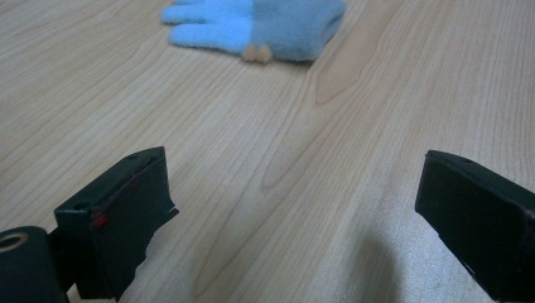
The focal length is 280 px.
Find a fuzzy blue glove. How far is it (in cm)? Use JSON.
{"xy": [263, 29], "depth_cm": 17.0}
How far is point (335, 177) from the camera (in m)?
0.125
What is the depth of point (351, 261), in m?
0.104
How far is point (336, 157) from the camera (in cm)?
13.1
